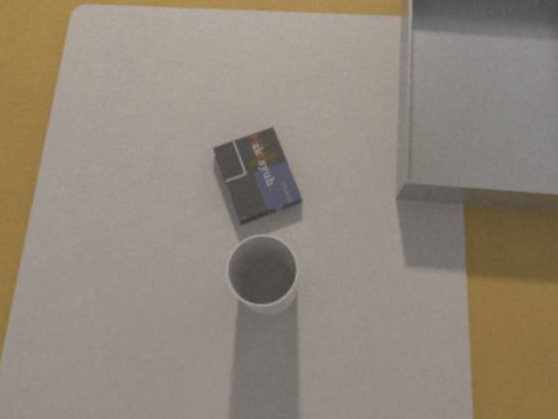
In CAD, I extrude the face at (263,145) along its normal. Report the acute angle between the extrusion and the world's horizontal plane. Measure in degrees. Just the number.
90
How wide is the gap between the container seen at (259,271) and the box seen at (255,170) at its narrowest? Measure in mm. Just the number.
33
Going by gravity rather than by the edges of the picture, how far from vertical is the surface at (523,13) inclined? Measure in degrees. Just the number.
90
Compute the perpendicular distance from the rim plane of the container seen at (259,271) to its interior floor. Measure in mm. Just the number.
73
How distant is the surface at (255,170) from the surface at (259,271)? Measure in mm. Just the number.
88
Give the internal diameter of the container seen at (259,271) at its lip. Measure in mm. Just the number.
49
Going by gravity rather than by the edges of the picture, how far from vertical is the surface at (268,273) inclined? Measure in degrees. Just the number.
90
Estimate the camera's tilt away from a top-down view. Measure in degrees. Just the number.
16
